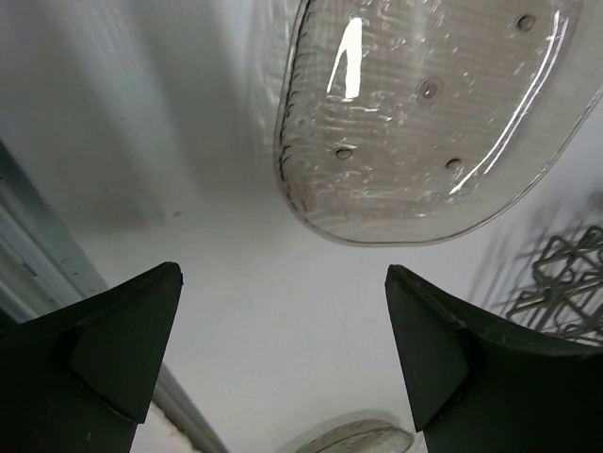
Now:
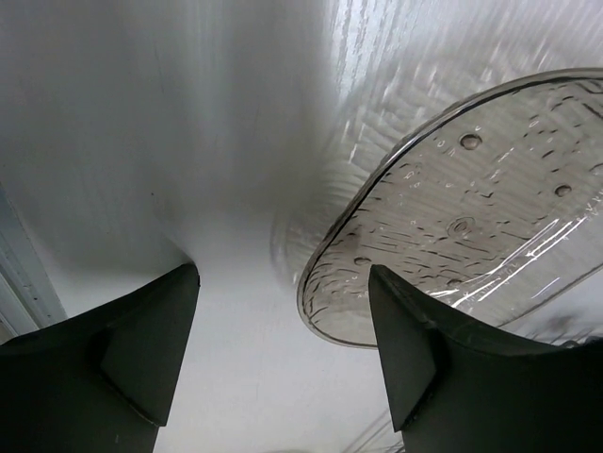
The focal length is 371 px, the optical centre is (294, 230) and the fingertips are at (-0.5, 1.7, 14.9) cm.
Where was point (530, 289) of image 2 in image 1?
[544, 151]
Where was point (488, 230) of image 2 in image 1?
[464, 90]
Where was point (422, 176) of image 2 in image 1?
[366, 41]
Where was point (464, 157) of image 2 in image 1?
[400, 7]
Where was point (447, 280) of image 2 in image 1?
[445, 162]
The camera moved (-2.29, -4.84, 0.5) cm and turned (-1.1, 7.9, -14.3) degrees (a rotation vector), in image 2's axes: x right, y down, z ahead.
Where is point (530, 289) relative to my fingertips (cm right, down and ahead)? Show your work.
In image 1: (544, 151)
Lens distortion: small
Without the rotation = (544, 151) rotated by (1.1, -7.9, 14.3) degrees = (488, 204)
Shift in y = 204 - 289 = -85 px
Pixels from centre = 204 - 230 = -26 px
Depth = (focal length * move down - pixels from centre * move ahead) / shift = (371 * (-4.84) - (-26) * 0.5) / (-85) = (-1795.64 - (-13)) / (-85) = -1782.64 / (-85) = 21.0 cm
Right of the camera: about 13.5 cm
Down from the camera: about 3.4 cm
Offset = (right, down, depth) - fingertips = (13.5, 3.4, 21.0) - (-0.5, 1.7, 14.9) = (14.0, 1.7, 6.1) cm
Between the fingers? no
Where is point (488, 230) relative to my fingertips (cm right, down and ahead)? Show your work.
In image 1: (464, 90)
Lens distortion: small
Without the rotation = (464, 90) rotated by (1.1, -7.9, 14.3) degrees = (435, 128)
Shift in y = 128 - 230 = -102 px
Pixels from centre = 128 - 230 = -102 px
Depth = (focal length * move down - pixels from centre * move ahead) / shift = (371 * (-4.84) - (-102) * 0.5) / (-102) = (-1795.64 - (-51)) / (-102) = -1744.64 / (-102) = 17.1 cm
Right of the camera = (x - centre x) * depth / focal length = (488 - 294) * 17.1 / 371 = 8.9 cm
Down from the camera = (y - centre y) * depth / focal length = (230 - 230) * 17.1 / 371 = 0.0 cm
Offset = (right, down, depth) - fingertips = (8.9, 0.0, 17.1) - (-0.5, 1.7, 14.9) = (9.4, -1.7, 2.2) cm
Between the fingers? no
